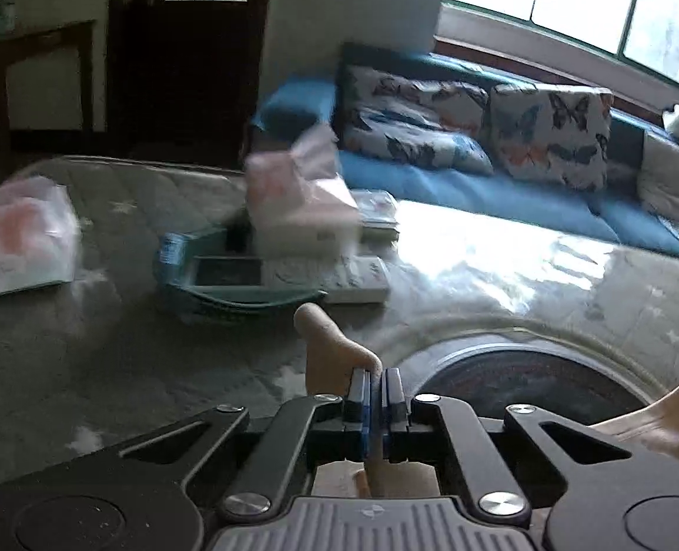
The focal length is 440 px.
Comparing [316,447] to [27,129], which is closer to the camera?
[316,447]

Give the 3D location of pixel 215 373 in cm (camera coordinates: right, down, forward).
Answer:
(-7.8, 6.1, 26.2)

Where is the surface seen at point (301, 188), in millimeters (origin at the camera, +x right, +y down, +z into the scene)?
(-30, -68, 341)

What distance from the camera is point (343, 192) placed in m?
0.36

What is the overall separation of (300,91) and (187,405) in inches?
53.89

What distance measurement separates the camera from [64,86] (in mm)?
1821

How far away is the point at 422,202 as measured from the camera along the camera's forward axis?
129.5cm

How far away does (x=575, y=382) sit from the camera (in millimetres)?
294

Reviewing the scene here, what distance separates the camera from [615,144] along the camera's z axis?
178.8cm

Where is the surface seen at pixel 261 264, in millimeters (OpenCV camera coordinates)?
(-61, -9, 338)

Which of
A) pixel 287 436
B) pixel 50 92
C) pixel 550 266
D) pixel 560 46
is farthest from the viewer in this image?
pixel 560 46

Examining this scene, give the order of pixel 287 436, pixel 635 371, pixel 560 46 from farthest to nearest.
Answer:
pixel 560 46, pixel 635 371, pixel 287 436

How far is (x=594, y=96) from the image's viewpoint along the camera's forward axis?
5.364ft

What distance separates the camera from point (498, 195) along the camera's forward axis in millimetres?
1460

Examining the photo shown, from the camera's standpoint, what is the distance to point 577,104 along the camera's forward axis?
1648 mm

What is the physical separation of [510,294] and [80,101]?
2367 millimetres

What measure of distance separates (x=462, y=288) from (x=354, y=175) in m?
1.05

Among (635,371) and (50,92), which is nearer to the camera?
(635,371)

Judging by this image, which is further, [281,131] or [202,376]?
[281,131]

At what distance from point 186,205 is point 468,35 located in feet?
7.86

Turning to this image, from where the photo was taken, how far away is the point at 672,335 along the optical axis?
1.175ft

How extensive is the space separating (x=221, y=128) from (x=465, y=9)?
1.56 meters

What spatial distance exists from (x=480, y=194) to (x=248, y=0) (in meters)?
1.49
